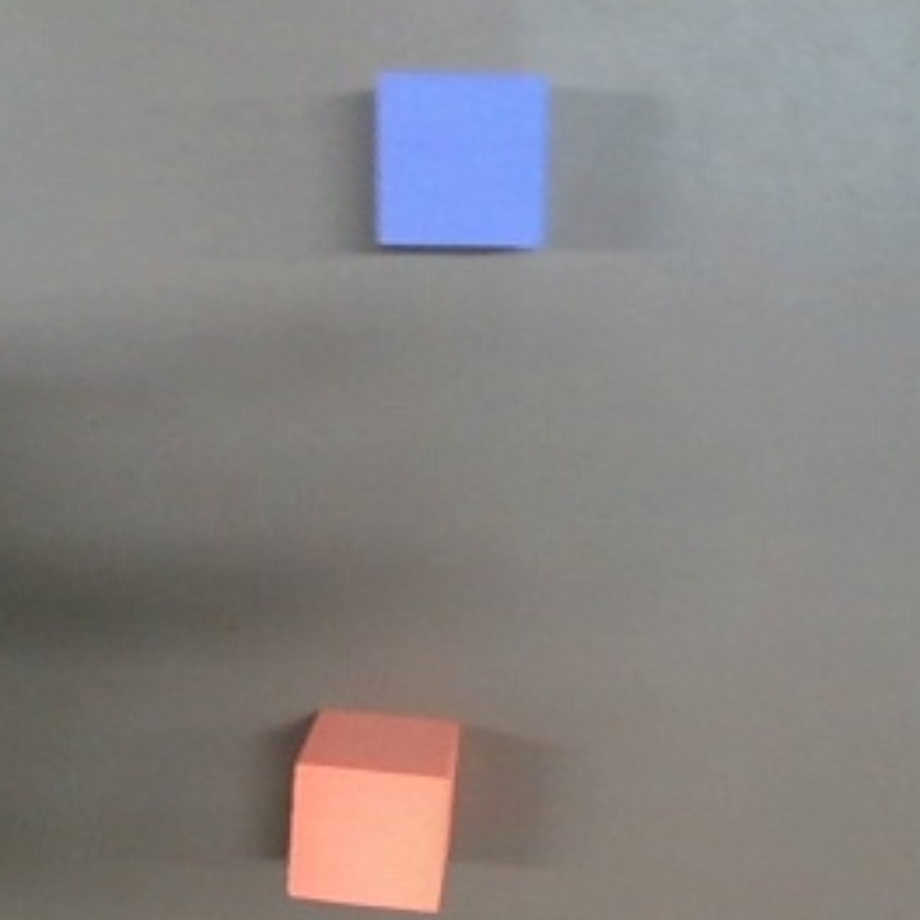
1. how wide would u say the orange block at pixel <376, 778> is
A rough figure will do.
0.06 m
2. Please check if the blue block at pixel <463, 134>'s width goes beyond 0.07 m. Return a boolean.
false
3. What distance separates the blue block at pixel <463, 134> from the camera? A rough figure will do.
0.48 m
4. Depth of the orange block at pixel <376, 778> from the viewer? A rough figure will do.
0.54 m
